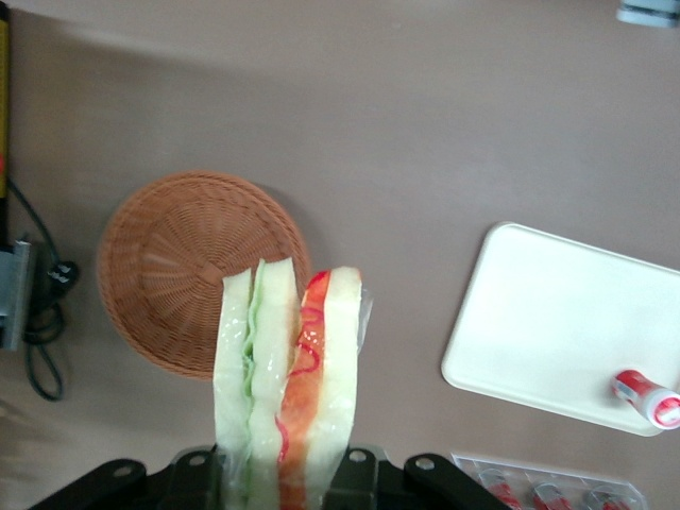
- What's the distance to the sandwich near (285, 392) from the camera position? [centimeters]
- In this image, the depth of the sandwich near (285, 392) is roughly 12.2 cm.
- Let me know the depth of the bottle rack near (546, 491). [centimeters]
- The bottle rack near (546, 491) appears at a camera distance of 66.3 cm.
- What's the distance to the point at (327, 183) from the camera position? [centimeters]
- The point at (327, 183) lies at roughly 58.8 cm from the camera.
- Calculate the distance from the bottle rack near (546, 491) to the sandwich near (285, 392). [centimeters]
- The bottle rack near (546, 491) and the sandwich near (285, 392) sit about 72.4 cm from each other.
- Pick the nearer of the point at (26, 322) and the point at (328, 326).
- The nearer to the camera, of the point at (26, 322) and the point at (328, 326), is the point at (328, 326).
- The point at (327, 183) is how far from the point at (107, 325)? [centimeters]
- The distance of the point at (107, 325) from the point at (327, 183) is about 39.9 cm.
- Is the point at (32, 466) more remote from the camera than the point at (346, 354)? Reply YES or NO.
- YES
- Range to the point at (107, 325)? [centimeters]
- Looking through the camera, the point at (107, 325) is about 62.6 cm away.
